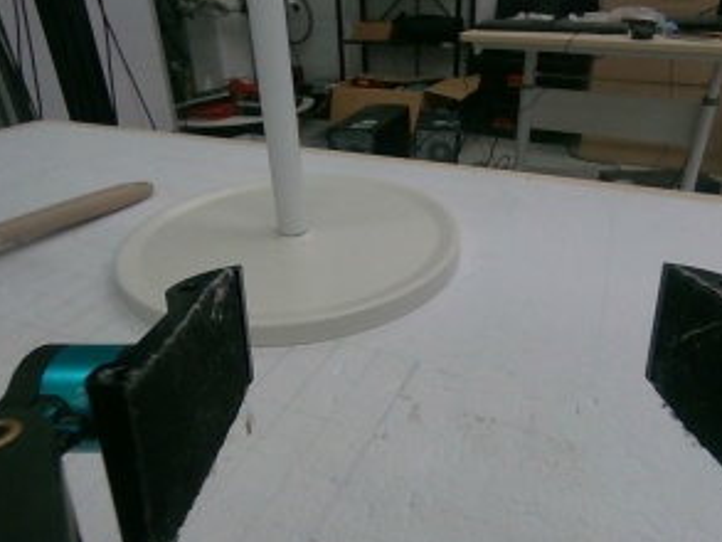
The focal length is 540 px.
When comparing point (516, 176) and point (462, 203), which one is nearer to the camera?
point (462, 203)

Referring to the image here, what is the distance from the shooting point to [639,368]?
0.750ft

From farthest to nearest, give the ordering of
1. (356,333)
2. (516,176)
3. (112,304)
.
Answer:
1. (516,176)
2. (112,304)
3. (356,333)

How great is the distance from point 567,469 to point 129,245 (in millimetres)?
273

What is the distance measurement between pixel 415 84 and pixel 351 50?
2.643ft

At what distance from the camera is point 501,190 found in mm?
421

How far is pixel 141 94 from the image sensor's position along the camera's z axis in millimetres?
2336

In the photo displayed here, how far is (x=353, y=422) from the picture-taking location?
0.690 feet

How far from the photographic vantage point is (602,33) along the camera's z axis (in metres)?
1.484

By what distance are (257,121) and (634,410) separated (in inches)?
117.51

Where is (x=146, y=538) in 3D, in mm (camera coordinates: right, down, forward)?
(-27, 34, 68)

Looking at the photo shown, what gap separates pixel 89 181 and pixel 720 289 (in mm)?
502

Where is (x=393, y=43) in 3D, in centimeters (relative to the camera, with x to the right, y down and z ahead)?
(19.2, -133.6, 313.5)

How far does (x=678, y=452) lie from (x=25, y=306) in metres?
0.319

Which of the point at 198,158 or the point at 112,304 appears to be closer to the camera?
the point at 112,304

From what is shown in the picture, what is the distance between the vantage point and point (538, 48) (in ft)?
4.862

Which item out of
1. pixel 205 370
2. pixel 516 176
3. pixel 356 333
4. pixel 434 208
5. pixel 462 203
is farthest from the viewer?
pixel 516 176

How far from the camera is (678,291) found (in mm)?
92

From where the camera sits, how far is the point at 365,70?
11.745 feet

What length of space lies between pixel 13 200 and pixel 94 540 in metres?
0.361

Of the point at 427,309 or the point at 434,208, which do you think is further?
the point at 434,208

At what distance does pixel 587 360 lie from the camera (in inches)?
9.24

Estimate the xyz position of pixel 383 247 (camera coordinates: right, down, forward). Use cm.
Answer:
(1.4, -1.4, 31.5)
